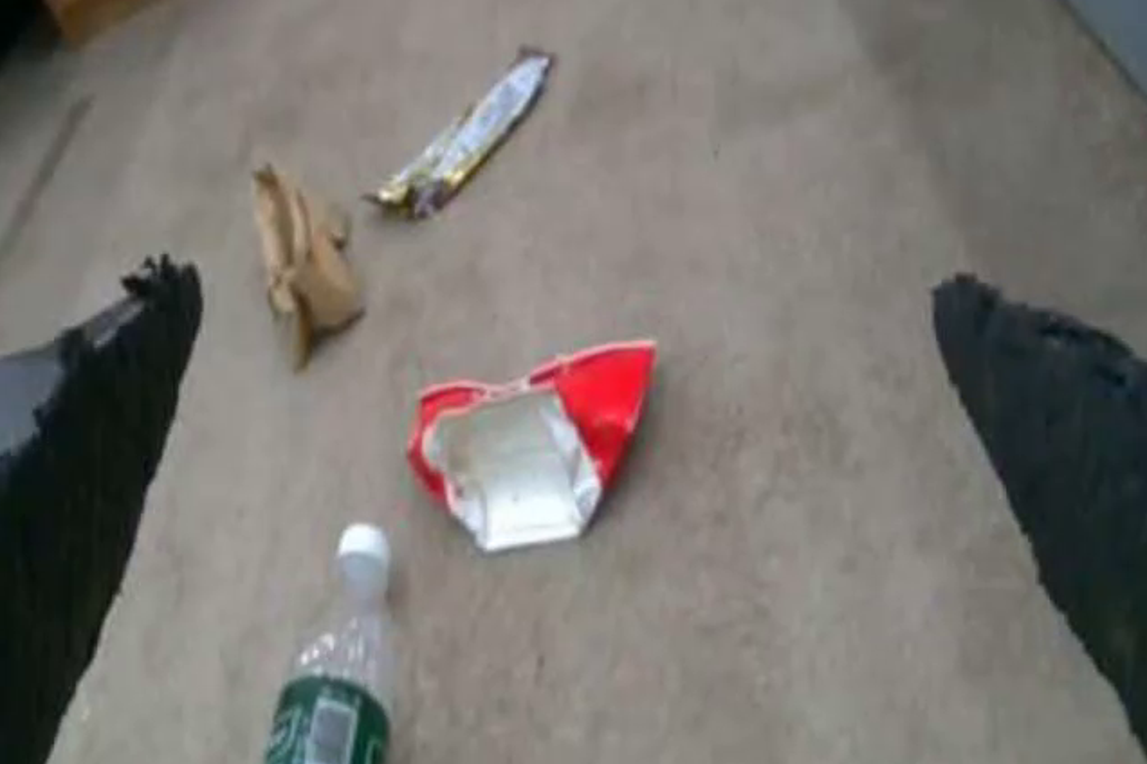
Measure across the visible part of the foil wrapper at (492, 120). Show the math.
True span ≈ 18.4 cm
Opposite edges: (393, 213), (552, 65)
Span in the image = √((552 - 393)² + (213 - 65)²) = 217 px
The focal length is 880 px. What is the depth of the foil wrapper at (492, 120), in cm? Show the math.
Depth = focal length × true span / span in the image = 880 × 18.4 / 217 = 74.6 cm
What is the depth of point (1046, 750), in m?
0.361
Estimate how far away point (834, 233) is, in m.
0.570
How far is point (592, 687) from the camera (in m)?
0.454
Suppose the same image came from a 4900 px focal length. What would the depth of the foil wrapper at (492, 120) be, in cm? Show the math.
Depth = focal length × true span / span in the image = 4900 × 18.4 / 217 = 415.5 cm
